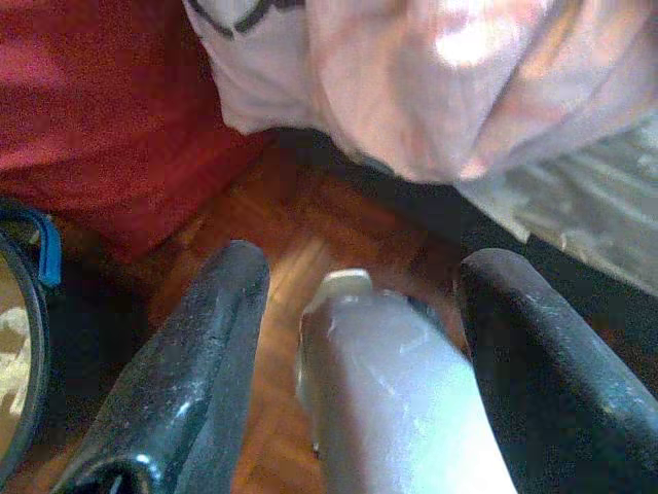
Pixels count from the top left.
**Question:** Depth to the spot at (504, 277), please. Use centimetres. Answer in JSON.
**Answer:** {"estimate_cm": 8.3}

**Question:** Measure how much further back the spot at (301, 121) is relative to the spot at (592, 66). Use centimetres. Answer in JSON.
**Answer:** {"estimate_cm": 20.6}

**Question:** How far away does the spot at (74, 31) sit from the point where this was shot? Use centimetres. Answer in JSON.
**Answer:** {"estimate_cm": 31.6}

**Question:** depth check: the spot at (384, 236) vs the spot at (51, 40), which is farther
Answer in JSON.
**Answer:** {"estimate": "spot at (384, 236)"}

**Question:** Say the depth of the spot at (526, 373). Use centimetres. Answer in JSON.
**Answer:** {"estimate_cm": 6.9}

